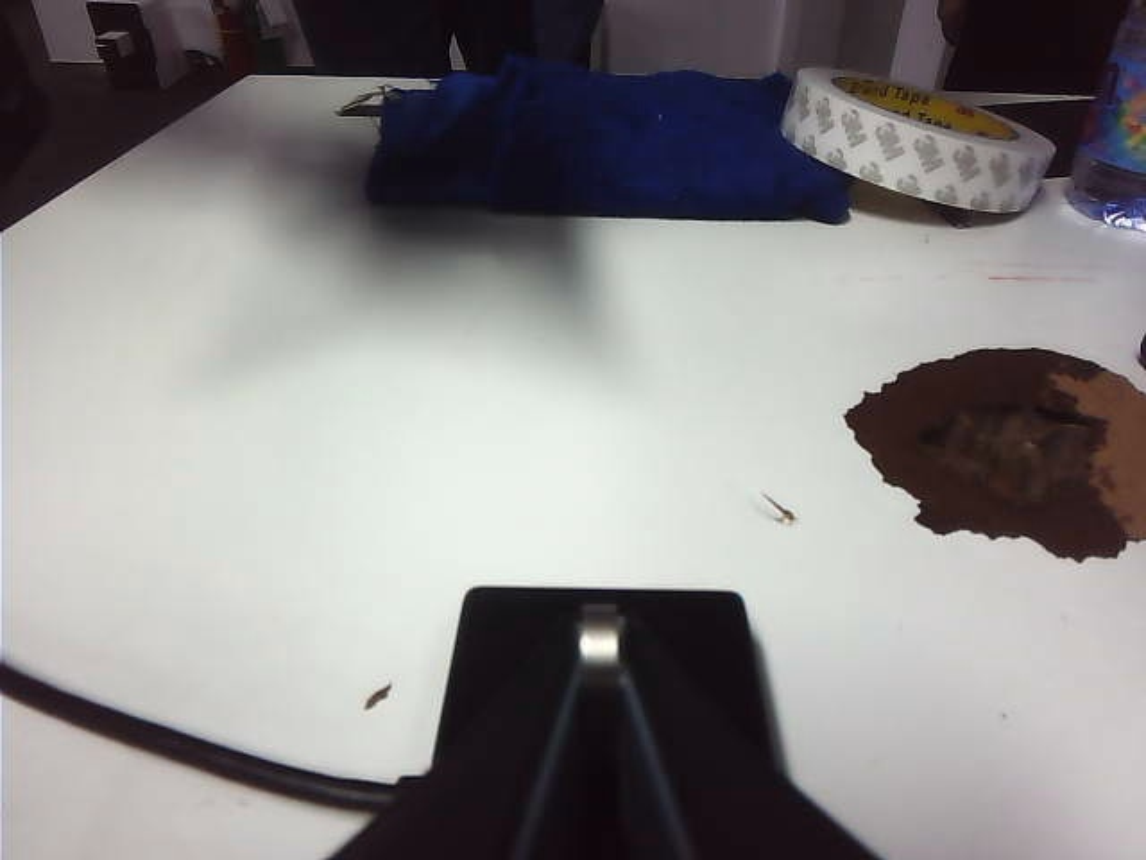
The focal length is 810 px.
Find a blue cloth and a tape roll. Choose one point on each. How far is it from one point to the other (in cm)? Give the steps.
Blue cloth: pixel (539, 135), depth ~ 35.2 cm
Tape roll: pixel (905, 138), depth ~ 31.4 cm
Gap in the image plane ~ 14.3 cm
Depth gap = 35.2 - 31.4 = 3.8 cm
Straight-line distance = sqrt(gap in the image plane**2 + depth gap**2) = sqrt(14.3**2 + 3.8**2) = 14.8 cm
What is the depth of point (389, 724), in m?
0.14
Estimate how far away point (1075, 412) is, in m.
0.23
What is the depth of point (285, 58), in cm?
345.3
